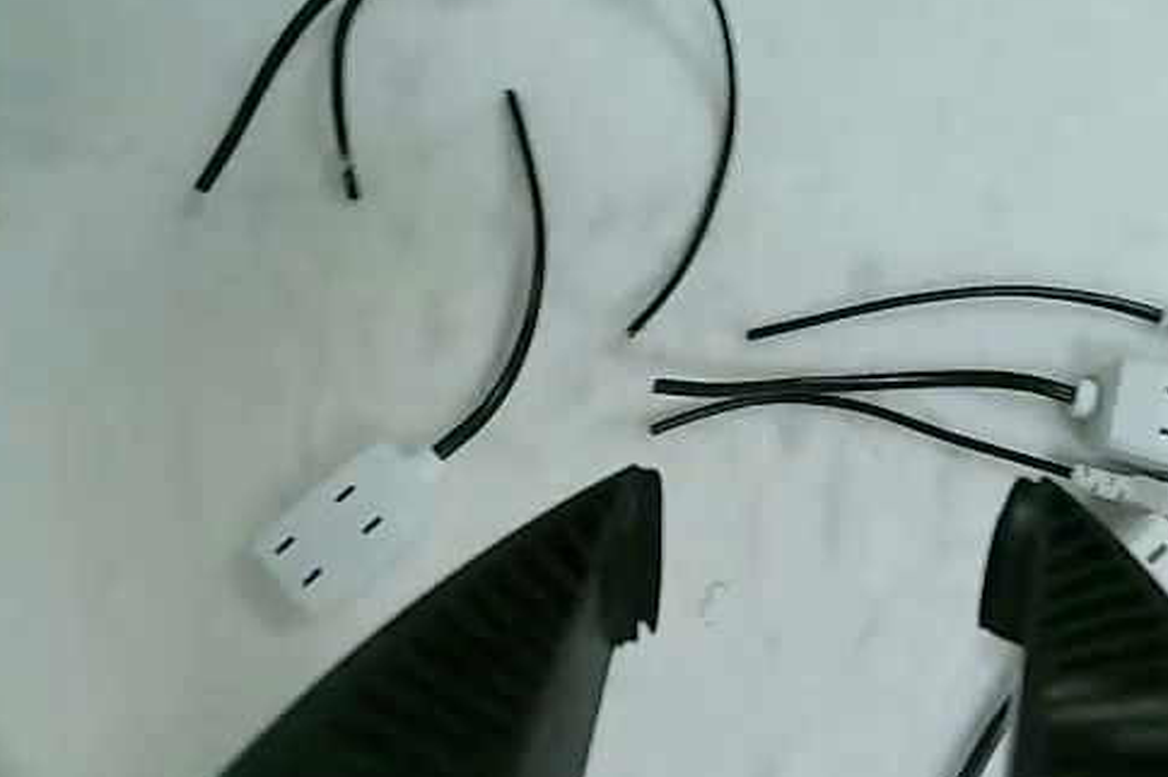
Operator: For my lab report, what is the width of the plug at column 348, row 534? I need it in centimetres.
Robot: 3.2
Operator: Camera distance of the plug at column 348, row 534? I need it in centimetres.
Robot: 31.9
